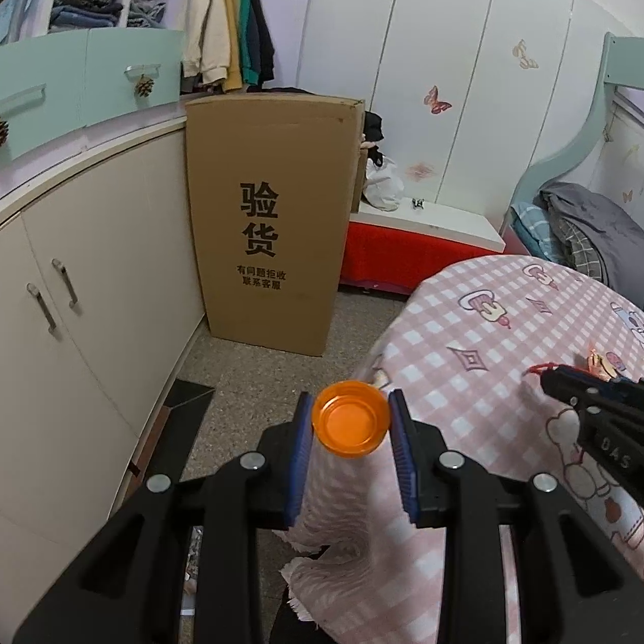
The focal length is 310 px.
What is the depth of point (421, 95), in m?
1.05
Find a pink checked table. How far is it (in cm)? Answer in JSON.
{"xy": [489, 349], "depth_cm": 22.8}
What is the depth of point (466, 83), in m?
0.98
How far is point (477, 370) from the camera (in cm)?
20.9
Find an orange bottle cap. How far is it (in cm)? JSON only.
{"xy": [350, 426], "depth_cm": 10.8}
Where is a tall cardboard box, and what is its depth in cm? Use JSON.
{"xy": [270, 220], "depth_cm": 77.4}
